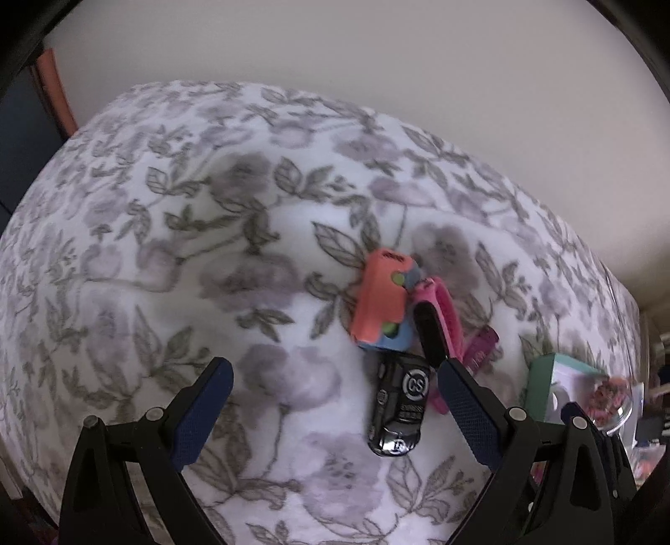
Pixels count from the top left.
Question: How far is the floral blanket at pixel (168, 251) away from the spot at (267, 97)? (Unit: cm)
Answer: 25.9 centimetres

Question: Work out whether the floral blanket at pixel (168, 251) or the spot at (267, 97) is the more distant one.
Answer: the spot at (267, 97)

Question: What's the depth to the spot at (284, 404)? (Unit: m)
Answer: 0.155 metres

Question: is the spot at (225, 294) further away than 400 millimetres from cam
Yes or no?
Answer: no

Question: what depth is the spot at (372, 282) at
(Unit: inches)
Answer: 6.8 inches

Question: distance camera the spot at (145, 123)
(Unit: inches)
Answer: 9.8 inches

